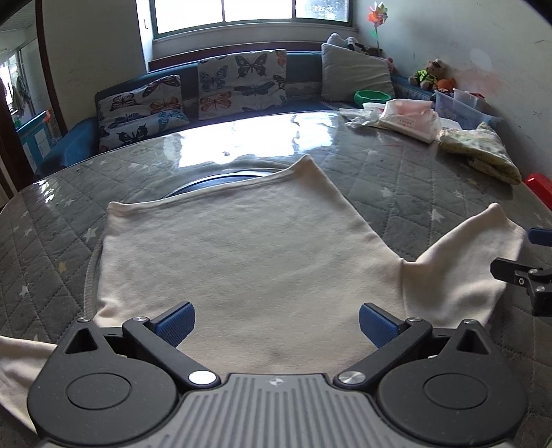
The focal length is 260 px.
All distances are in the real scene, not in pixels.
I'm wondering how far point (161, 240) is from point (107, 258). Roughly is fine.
Approximately 6 cm.

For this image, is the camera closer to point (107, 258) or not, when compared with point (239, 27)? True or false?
True.

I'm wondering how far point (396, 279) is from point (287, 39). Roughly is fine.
Approximately 255 cm.

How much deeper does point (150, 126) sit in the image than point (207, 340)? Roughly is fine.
Approximately 111 cm.

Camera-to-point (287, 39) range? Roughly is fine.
Approximately 184 cm.

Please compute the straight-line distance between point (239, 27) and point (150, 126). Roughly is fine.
Approximately 138 cm.

